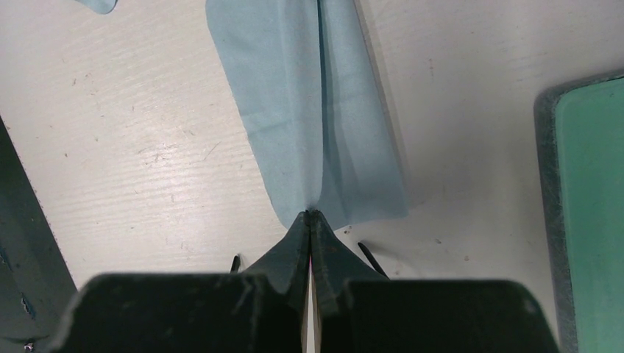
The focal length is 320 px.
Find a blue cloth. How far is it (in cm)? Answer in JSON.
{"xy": [291, 47], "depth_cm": 15.0}
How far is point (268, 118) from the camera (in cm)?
16.7
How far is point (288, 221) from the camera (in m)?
0.180
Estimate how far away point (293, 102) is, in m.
0.156
